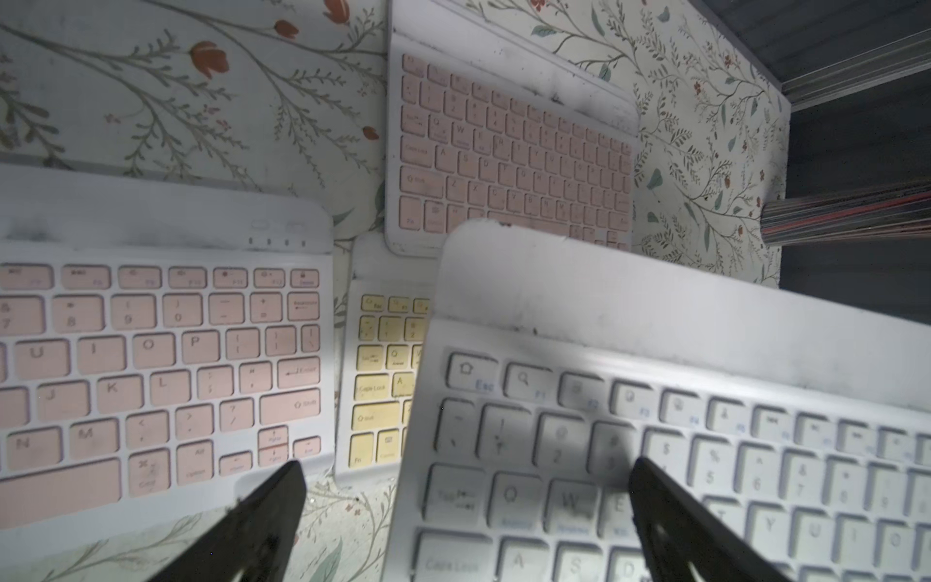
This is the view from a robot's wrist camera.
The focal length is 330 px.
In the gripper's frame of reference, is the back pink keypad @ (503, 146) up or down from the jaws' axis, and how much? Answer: Move 6.8 centimetres up.
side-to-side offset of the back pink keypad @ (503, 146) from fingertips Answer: From here, 2.9 centimetres to the right.
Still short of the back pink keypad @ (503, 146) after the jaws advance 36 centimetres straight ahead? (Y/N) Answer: N
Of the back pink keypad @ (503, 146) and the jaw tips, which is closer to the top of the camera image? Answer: The back pink keypad @ (503, 146) is nearer the top of the camera image than the jaw tips.
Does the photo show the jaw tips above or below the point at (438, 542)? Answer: In the photo, the jaw tips are above the point at (438, 542).
